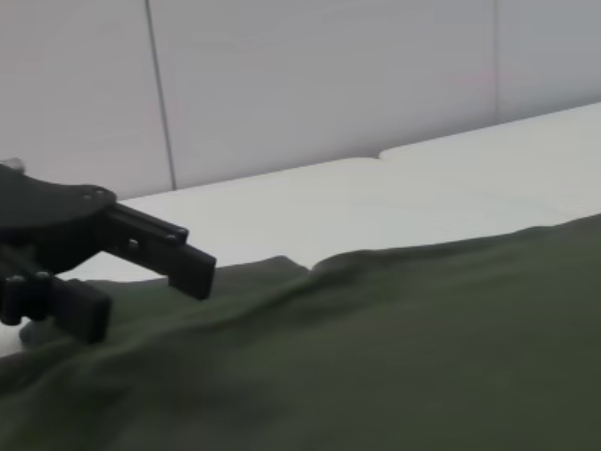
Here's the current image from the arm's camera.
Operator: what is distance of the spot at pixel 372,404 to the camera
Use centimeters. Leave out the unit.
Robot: 43.7
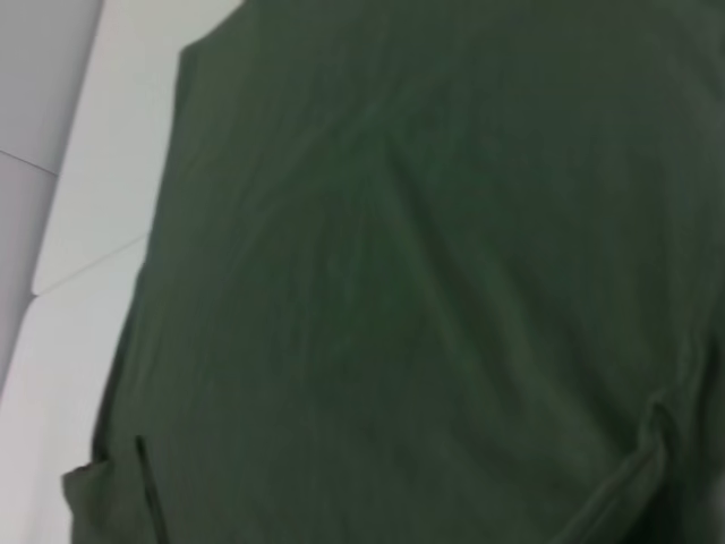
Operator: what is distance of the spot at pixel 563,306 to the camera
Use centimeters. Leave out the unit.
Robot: 28.9
